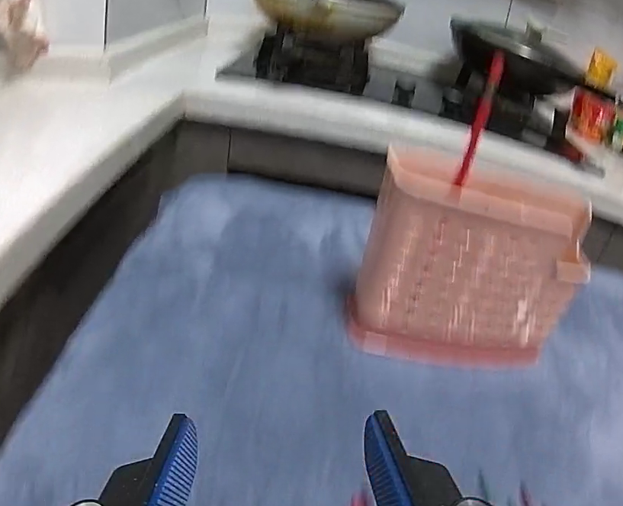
Query: How far does the camera sit from the surface at (19, 364)?
Result: about 360 millimetres
Query: In terms of depth, which comes first from the camera: the surface at (304, 130) or the surface at (261, 381)?
Result: the surface at (261, 381)
Query: Tell me the distance from the camera to the surface at (218, 52).
Result: about 963 millimetres
Query: depth of the surface at (600, 327)
Result: about 463 millimetres
Query: How far off is the surface at (600, 327) from the surface at (261, 381)?
Result: about 395 millimetres
Query: how far between the surface at (255, 258) and the surface at (304, 130)
Result: about 325 millimetres
Query: depth from camera for the surface at (65, 456)
Result: about 245 millimetres
